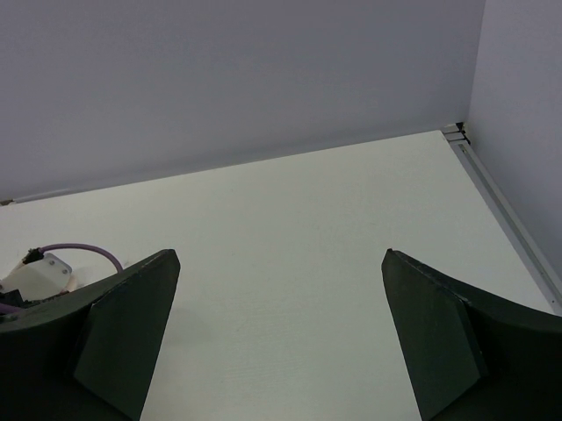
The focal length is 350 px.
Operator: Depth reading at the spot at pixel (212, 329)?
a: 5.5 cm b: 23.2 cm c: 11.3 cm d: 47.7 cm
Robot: d
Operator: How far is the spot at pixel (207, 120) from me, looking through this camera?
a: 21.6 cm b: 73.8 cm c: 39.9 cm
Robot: b
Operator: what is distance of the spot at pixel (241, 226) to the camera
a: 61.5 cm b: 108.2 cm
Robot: a
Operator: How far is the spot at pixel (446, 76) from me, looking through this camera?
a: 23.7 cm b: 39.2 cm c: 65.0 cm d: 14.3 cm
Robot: c
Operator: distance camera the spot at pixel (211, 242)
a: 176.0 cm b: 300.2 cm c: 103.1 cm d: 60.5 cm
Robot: d
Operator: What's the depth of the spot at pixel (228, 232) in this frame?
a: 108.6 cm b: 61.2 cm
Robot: b
